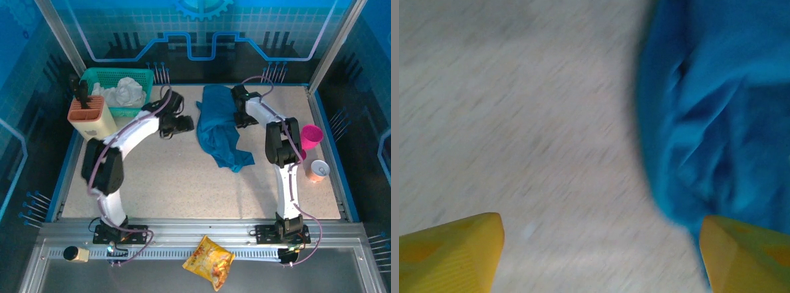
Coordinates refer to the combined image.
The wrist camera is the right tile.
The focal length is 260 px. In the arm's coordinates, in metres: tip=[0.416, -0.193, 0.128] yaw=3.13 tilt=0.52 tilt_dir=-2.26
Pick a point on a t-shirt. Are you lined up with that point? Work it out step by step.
T-shirt: pixel (723, 100)
Where the gripper would land: (552, 167)
Offset right in the picture ≈ 0.121 m
Offset up in the picture ≈ 0.051 m
Picture right, in the arm's axes = (cos(yaw), sin(yaw)) = (cos(3.13), sin(3.13)) = (-1.000, 0.012)
Picture up, in the arm's axes = (-sin(yaw), cos(yaw)) = (-0.012, -1.000)
Move = offset right * picture right + offset up * picture up = 0.121 * (-1.000, 0.012) + 0.051 * (-0.012, -1.000) = (-0.122, -0.050) m
New position = tip + move = (0.416, -0.193) + (-0.122, -0.050) = (0.294, -0.243) m
Distance to move = sqrt((-0.122)^2 + (-0.050)^2) = 0.132 m
Lined up (within 0.02 m)? 0.132 >= 0.02, so no
